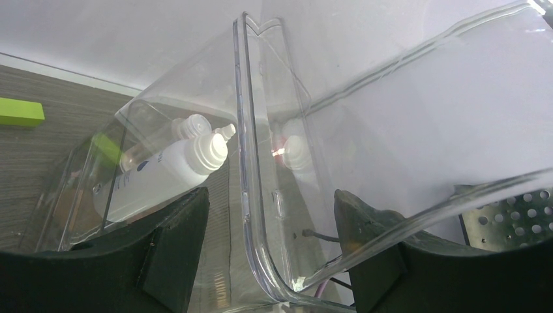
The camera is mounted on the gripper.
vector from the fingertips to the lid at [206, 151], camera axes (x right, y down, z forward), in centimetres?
(-5.7, -2.3, 9.0)
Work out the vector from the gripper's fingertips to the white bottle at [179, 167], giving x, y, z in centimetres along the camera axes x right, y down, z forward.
(-8.1, -0.9, 9.4)
